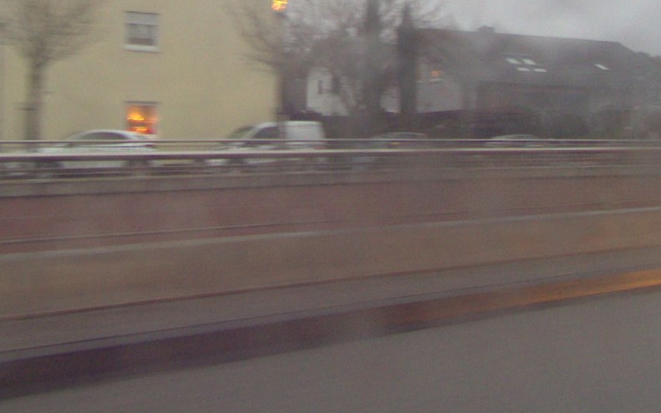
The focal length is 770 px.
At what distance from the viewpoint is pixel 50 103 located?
22800 mm

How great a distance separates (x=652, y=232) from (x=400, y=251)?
3.62 m

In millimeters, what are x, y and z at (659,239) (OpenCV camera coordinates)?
(3550, 306, 8958)

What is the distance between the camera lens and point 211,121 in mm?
25889

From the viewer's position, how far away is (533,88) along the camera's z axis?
5052 cm

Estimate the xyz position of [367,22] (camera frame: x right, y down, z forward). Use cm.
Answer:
(151, -737, 3162)

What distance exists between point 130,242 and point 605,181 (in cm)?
866

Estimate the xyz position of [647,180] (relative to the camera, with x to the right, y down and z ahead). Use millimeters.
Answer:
(3608, -324, 9334)

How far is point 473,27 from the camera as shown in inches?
845

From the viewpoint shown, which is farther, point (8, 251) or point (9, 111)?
point (9, 111)

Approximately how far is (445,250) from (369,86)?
2530 centimetres

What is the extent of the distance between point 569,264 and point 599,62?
157 ft

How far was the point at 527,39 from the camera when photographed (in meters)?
53.2

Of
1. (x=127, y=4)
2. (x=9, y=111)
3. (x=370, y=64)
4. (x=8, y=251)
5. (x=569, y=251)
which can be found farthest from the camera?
(x=370, y=64)

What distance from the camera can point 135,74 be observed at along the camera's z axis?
79.6 feet

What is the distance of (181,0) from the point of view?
81.7ft

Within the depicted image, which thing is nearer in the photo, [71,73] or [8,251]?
[8,251]

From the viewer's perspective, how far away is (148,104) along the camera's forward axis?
24669 mm

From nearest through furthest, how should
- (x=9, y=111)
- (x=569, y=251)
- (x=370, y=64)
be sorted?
(x=569, y=251) → (x=9, y=111) → (x=370, y=64)

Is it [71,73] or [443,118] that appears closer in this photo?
[71,73]

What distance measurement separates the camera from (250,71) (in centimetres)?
2666

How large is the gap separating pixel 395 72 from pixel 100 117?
14.2 metres

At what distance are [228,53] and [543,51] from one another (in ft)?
101
